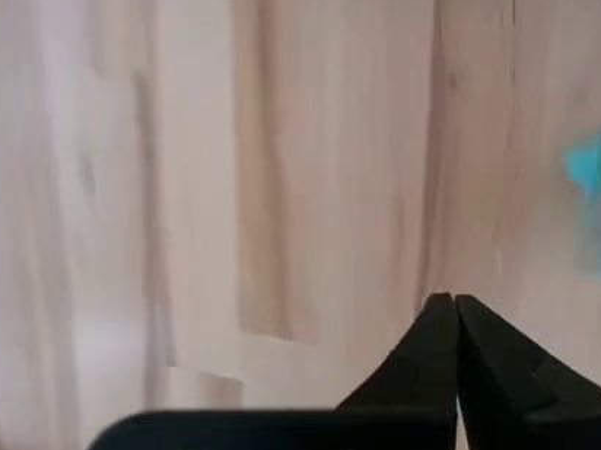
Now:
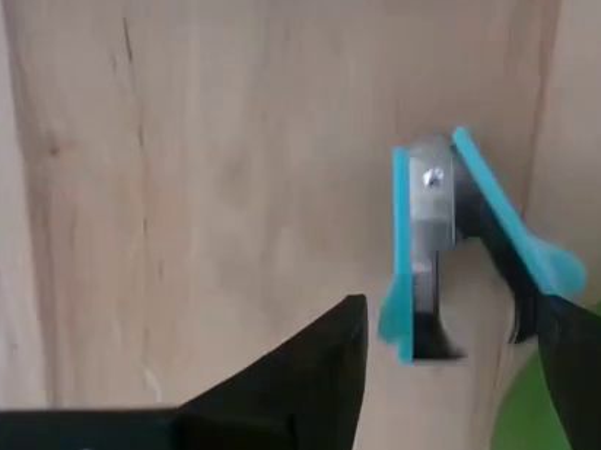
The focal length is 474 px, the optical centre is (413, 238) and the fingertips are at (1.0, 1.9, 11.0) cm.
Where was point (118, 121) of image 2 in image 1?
[500, 62]
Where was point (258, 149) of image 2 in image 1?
[600, 78]
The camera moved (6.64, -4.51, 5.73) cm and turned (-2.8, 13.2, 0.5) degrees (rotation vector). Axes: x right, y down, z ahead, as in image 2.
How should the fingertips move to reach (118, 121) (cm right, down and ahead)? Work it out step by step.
Same point in image 1: (500, 62)
Lens distortion: small
With the camera's turn undone = (500, 62) rotated by (2.8, -13.2, -0.5) degrees = (389, 38)
Disparity in x = 389 − 118 = 271 px
Pixels from centre = 389 − 413 = -24 px
Depth = (focal length × move right − pixels from centre × move ahead) ÷ disparity = (474 × 6.64 − (-24) × 5.73) ÷ 271 = (3147.36 − (-137.52)) ÷ 271 = 3284.88 ÷ 271 = 12.1 cm
Right of the camera = (x − centre x) × depth ÷ focal length = (118 − 413) × 12.1 ÷ 474 = -7.5 cm
Down from the camera = (y − centre y) × depth ÷ focal length = (121 − 238) × 12.1 ÷ 474 = -3.0 cm
From the fingertips = (right, down, depth) − fingertips = (-7.5, -3.0, 12.1) − (1.0, 1.9, 11.0) = (-8.5, -4.9, 1.1) cm
Between the fingers? no
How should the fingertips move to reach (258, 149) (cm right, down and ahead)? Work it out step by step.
Same point in image 1: (600, 78)
Lens distortion: small
With the camera's turn undone = (600, 78) rotated by (2.8, -13.2, -0.5) degrees = (483, 61)
Disparity in x = 483 − 258 = 225 px
Pixels from centre = 483 − 413 = 70 px
Depth = (focal length × move right − pixels from centre × move ahead) ÷ disparity = (474 × 6.64 − 70 × 5.73) ÷ 225 = (3147.36 − 401.1) ÷ 225 = 2746.26 ÷ 225 = 12.2 cm
Right of the camera = (x − centre x) × depth ÷ focal length = (258 − 413) × 12.2 ÷ 474 = -4.0 cm
Down from the camera = (y − centre y) × depth ÷ focal length = (149 − 238) × 12.2 ÷ 474 = -2.3 cm
From the fingertips = (right, down, depth) − fingertips = (-4.0, -2.3, 12.2) − (1.0, 1.9, 11.0) = (-5.0, -4.2, 1.2) cm
Between the fingers? no
